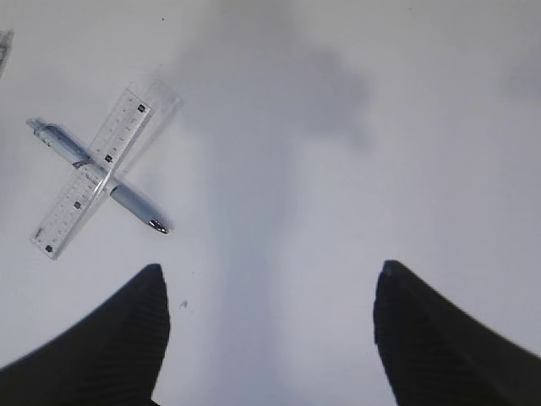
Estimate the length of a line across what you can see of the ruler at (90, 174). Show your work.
True span ≈ 2.7 cm
Edges: (78, 166), (105, 184)
Apparent span = √((105 - 78)² + (184 - 166)²) = 32 px
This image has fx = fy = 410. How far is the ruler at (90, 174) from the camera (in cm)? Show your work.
Depth = focal length · true span / apparent span = 410 · 2.7 / 32 = 34.6 cm
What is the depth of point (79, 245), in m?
0.353
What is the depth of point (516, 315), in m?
0.311
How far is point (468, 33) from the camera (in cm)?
30.5
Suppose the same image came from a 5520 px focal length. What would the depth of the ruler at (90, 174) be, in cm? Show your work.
Depth = focal length · true span / apparent span = 5520 · 2.7 / 32 = 465.8 cm
